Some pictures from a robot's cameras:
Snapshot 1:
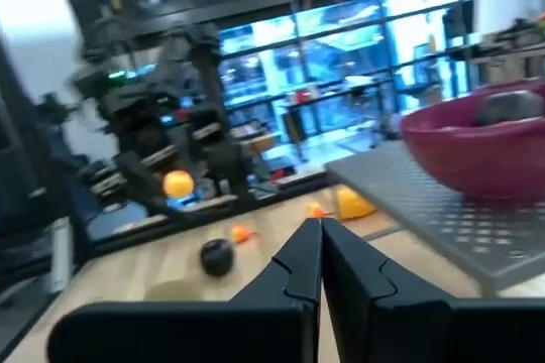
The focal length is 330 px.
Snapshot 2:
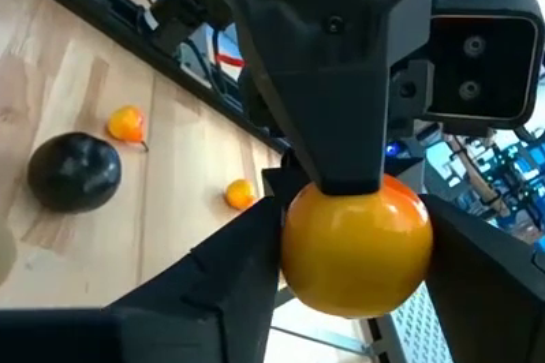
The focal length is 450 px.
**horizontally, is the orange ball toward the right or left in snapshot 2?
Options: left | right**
right

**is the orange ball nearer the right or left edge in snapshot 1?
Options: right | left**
left

